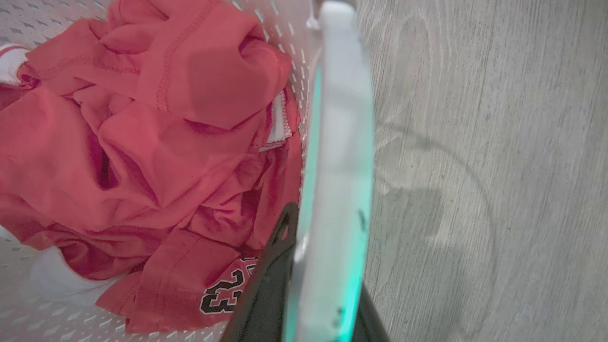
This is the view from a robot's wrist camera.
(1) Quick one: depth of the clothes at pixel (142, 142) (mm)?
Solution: Approximately 152 mm
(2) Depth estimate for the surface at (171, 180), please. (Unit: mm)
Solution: Approximately 159 mm
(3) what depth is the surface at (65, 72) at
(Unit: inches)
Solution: Approximately 6.4 in
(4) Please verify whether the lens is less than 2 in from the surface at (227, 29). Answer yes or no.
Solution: No
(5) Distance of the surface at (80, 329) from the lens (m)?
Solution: Approximately 0.171 m
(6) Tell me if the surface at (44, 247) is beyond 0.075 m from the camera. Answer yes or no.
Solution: Yes
